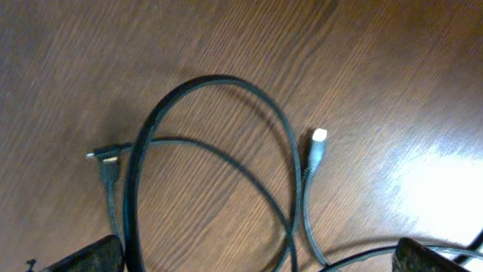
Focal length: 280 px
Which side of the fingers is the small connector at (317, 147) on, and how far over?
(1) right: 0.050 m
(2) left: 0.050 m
1
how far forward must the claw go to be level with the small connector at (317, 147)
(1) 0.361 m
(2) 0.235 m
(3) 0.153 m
3
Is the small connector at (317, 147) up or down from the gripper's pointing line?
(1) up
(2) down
2
